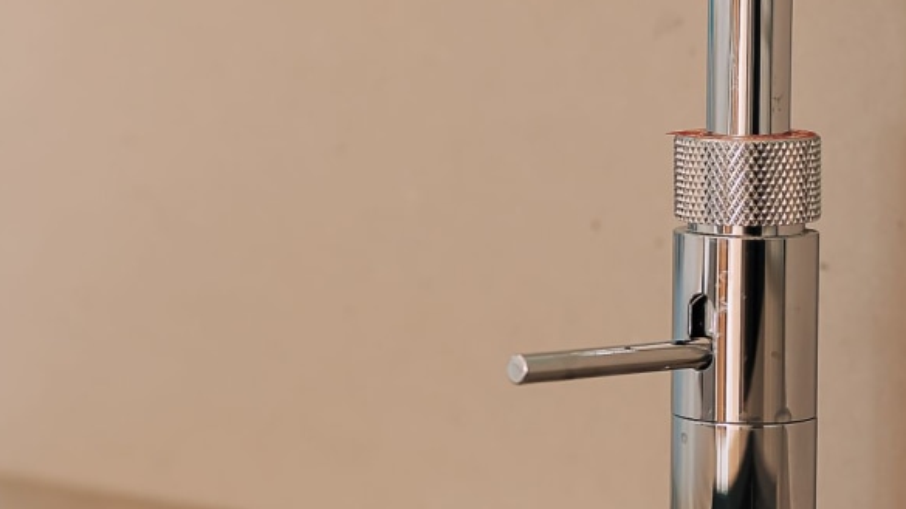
camera to the faucet lever handle distance pls
a. 238 cm
b. 133 cm
c. 427 cm
d. 764 cm
Answer: b
camera to the spot at <710, 217> distance pls
a. 61 cm
b. 42 cm
c. 91 cm
d. 135 cm
Answer: d
camera to the spot at <905, 147> distance pls
a. 96 cm
b. 41 cm
c. 63 cm
d. 146 cm
Answer: d
